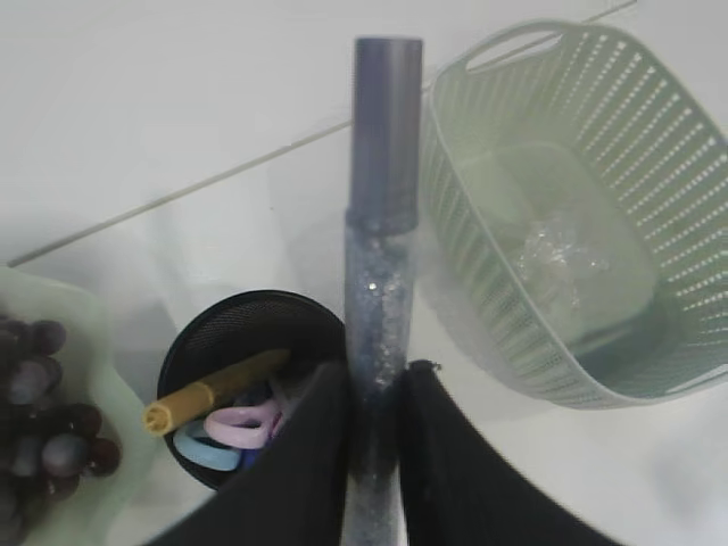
Prompt: The yellow glue stick seen at x=211, y=394 width? In m, please.
Response: 0.012 m.

Prompt: How far does the camera sit from the glittery grey glue tube seen at x=381, y=228?
1. 0.057 m
2. 0.095 m
Response: 2

Prompt: Report the depth value at the holder seen at x=195, y=354.
1. 0.113 m
2. 0.238 m
Response: 2

Prompt: How far is the yellow glue stick seen at x=211, y=394 from me, looking through this camera?
1. 0.225 m
2. 0.362 m
3. 0.582 m
Response: 1

Prompt: Distance from the glittery grey glue tube seen at x=381, y=228 to the yellow glue stick seen at x=211, y=394?
1. 0.270 m
2. 0.092 m
3. 0.462 m
4. 0.157 m
Response: 4

